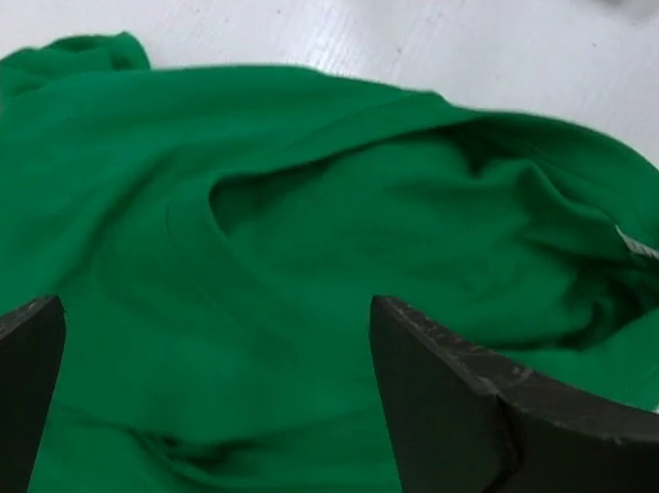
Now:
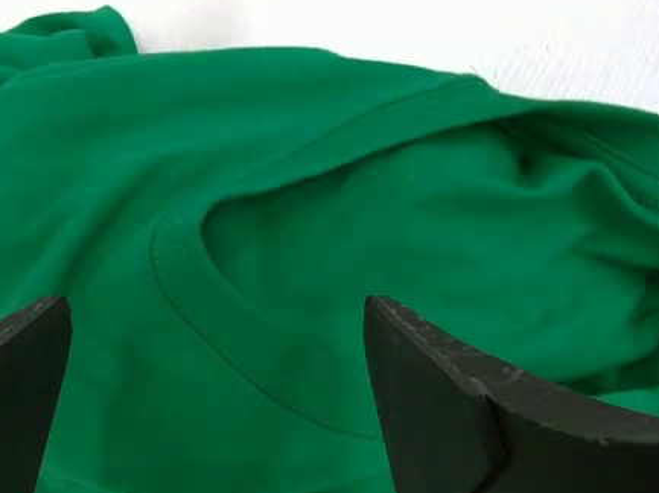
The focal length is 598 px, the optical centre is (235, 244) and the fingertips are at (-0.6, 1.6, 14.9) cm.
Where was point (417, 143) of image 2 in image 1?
[386, 142]
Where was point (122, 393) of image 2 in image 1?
[135, 339]
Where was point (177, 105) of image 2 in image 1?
[187, 110]
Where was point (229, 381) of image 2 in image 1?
[229, 330]
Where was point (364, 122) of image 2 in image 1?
[342, 125]
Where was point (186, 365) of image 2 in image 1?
[193, 317]
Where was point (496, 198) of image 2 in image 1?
[450, 188]
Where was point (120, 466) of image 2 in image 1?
[130, 400]
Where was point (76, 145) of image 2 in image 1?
[101, 139]
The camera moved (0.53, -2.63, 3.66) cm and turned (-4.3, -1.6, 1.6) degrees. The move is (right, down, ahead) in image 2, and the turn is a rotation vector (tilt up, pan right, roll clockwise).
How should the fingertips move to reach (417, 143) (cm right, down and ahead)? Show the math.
In image 1: (386, 142)
Lens distortion: small
Corrected for the turn = (386, 142) rotated by (4.3, 1.6, -1.6) degrees = (403, 90)
Disparity in y = 90 - 143 = -53 px
Pixels from centre = 90 - 244 = -154 px
Depth = (focal length * move down - pixels from centre * move ahead) / disparity = (598 * (-2.63) - (-154) * 3.66) / (-53) = (-1572.74 - (-563.64)) / (-53) = -1009.1 / (-53) = 19.0 cm
Right of the camera = (x - centre x) * depth / focal length = (417 - 235) * 19.0 / 598 = 5.8 cm
Down from the camera = (y - centre y) * depth / focal length = (143 - 244) * 19.0 / 598 = -3.2 cm
From the fingertips = (right, down, depth) - fingertips = (5.8, -3.2, 19.0) - (-0.6, 1.6, 14.9) = (6.4, -4.8, 4.1) cm
Is that point where the fingertips would close? no
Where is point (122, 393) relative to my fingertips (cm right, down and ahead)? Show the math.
In image 1: (135, 339)
Lens distortion: small
Corrected for the turn = (135, 339) rotated by (4.3, 1.6, -1.6) degrees = (155, 296)
Disparity in y = 296 - 393 = -97 px
Pixels from centre = 296 - 244 = 52 px
Depth = (focal length * move down - pixels from centre * move ahead) / disparity = (598 * (-2.63) - 52 * 3.66) / (-97) = (-1572.74 - 190.32) / (-97) = -1763.06 / (-97) = 18.2 cm
Right of the camera = (x - centre x) * depth / focal length = (122 - 235) * 18.2 / 598 = -3.4 cm
Down from the camera = (y - centre y) * depth / focal length = (393 - 244) * 18.2 / 598 = 4.5 cm
From the fingertips = (right, down, depth) - fingertips = (-3.4, 4.5, 18.2) - (-0.6, 1.6, 14.9) = (-2.8, 2.9, 3.3) cm
Is that point where the fingertips would close? no
